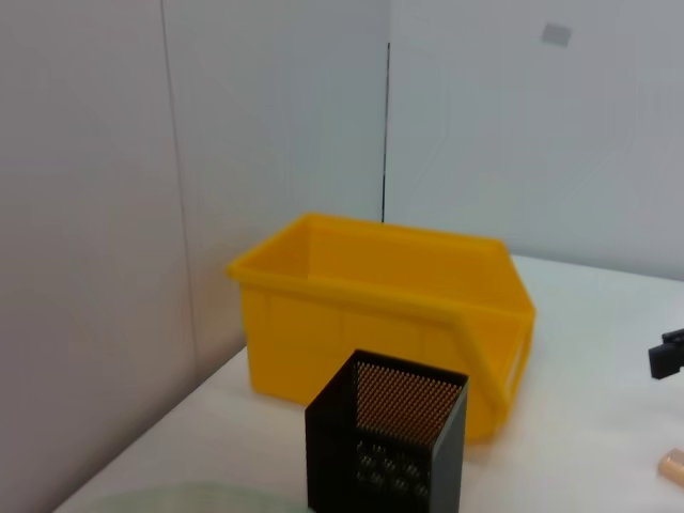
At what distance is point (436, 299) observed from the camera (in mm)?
571

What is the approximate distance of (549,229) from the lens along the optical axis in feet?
2.661

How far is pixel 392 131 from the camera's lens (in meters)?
0.846

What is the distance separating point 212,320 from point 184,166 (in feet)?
0.479

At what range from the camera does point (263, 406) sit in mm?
529

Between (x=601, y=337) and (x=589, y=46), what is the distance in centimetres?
32.2

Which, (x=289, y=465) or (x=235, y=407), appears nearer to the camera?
(x=289, y=465)

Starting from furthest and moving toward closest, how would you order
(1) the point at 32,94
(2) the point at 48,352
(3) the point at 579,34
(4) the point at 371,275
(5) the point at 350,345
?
(3) the point at 579,34
(4) the point at 371,275
(5) the point at 350,345
(2) the point at 48,352
(1) the point at 32,94

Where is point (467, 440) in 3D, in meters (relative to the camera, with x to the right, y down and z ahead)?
(0.099, 0.136, 0.489)

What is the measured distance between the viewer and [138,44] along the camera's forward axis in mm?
449

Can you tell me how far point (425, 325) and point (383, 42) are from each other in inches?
18.45

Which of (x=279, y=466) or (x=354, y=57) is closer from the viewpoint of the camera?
(x=279, y=466)

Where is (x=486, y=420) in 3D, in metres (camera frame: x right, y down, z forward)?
(0.105, 0.112, 0.452)

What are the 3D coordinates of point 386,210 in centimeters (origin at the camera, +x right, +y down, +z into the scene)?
(7.1, -6.7, 89.2)

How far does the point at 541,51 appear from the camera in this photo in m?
0.742

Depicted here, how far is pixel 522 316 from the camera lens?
0.541 m

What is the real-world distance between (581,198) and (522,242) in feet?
0.295

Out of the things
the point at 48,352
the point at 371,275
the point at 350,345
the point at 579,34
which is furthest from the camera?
the point at 579,34

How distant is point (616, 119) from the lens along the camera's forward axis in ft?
2.418

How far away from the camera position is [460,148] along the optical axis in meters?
0.818

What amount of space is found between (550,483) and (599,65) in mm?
481

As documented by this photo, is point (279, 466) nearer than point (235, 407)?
Yes

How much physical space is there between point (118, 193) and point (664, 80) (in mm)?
581
